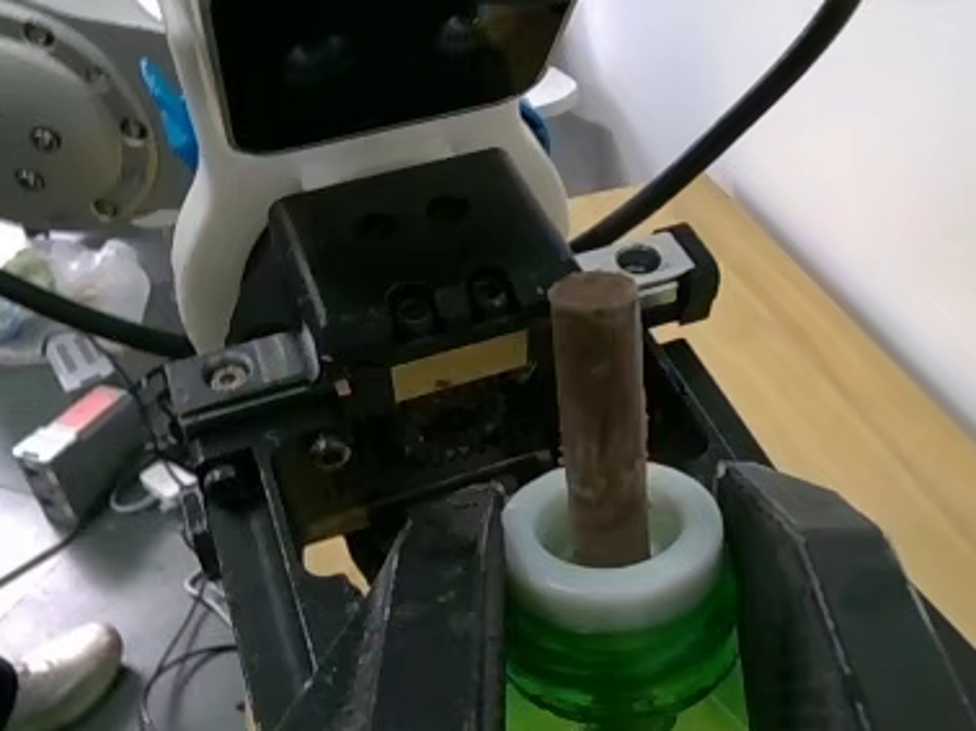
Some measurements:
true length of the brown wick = 0.028 m
